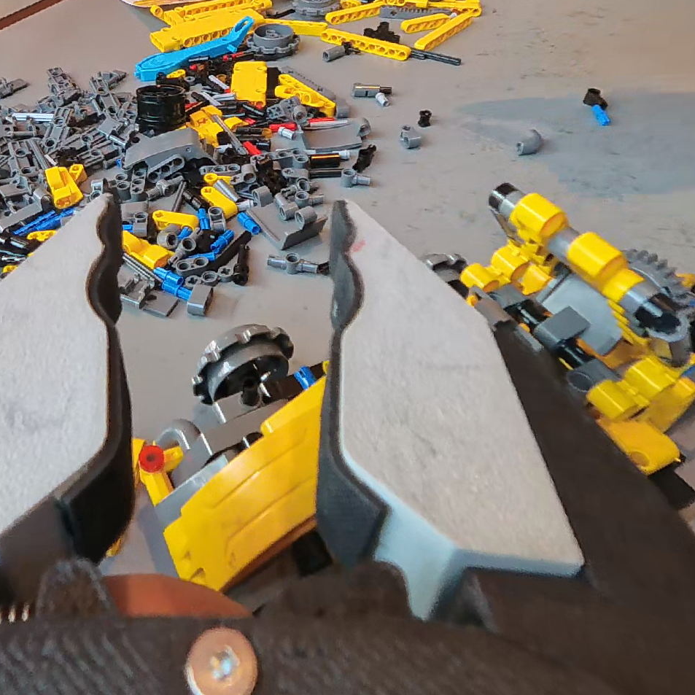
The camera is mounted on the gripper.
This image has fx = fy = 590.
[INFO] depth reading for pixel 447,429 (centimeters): 8
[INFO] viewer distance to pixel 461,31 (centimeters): 45
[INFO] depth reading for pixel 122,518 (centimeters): 8
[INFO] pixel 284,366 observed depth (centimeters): 22
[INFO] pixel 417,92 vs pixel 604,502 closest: pixel 604,502
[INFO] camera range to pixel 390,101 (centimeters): 38
